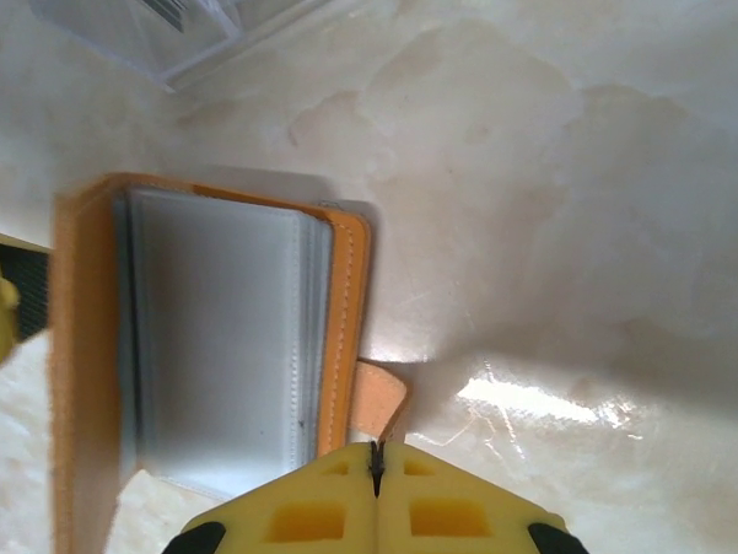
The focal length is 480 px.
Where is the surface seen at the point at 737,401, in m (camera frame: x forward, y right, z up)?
(0.099, 0.078, -0.026)

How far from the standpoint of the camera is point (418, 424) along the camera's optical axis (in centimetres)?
13.2

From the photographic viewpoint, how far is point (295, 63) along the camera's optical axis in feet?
0.405

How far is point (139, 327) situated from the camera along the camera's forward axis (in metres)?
0.143

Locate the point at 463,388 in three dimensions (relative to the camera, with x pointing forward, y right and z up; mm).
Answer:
(124, 25, -29)

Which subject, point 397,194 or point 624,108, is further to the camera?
point 397,194

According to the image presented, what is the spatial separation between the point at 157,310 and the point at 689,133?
0.138 metres

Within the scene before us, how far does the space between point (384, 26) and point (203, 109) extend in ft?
0.190

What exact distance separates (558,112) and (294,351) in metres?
0.087

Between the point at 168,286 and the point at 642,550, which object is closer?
the point at 642,550

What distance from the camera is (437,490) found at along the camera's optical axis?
0.071m

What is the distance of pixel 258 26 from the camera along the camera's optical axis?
0.411ft

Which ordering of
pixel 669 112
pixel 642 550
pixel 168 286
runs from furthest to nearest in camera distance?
pixel 168 286, pixel 642 550, pixel 669 112

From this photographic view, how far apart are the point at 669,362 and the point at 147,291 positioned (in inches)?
5.34

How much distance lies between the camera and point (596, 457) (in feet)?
0.374

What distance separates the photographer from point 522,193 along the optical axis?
0.354 feet

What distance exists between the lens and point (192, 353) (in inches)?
5.56

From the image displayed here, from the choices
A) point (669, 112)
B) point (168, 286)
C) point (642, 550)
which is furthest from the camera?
point (168, 286)

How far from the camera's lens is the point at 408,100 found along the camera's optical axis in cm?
11.4

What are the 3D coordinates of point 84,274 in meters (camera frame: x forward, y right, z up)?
(0.112, -0.066, 0.001)

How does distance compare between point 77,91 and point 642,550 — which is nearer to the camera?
point 642,550

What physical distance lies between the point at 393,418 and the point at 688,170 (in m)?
0.091

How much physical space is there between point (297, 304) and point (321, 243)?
17mm
